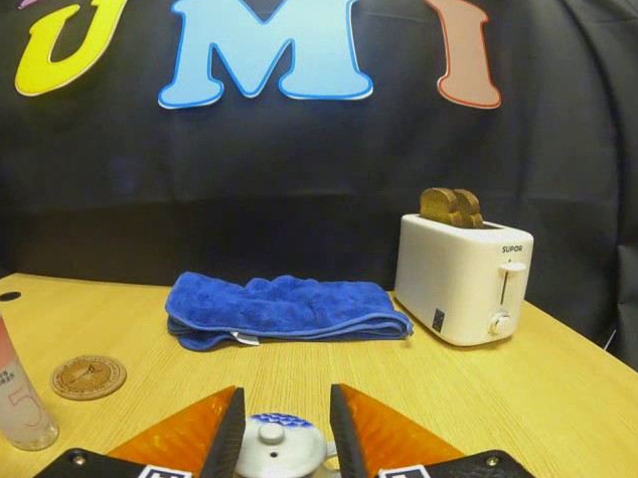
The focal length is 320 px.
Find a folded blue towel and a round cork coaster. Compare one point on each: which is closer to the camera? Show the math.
Folded blue towel: pixel (282, 310), depth ≈ 43.0 cm
Round cork coaster: pixel (88, 376), depth ≈ 27.7 cm
Compare the depths: 27.7 < 43.0
Closer to the camera: round cork coaster
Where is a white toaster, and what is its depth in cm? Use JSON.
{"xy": [463, 281], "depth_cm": 34.6}
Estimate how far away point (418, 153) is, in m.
0.535
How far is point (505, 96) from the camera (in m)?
0.503
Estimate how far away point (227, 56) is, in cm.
47.6
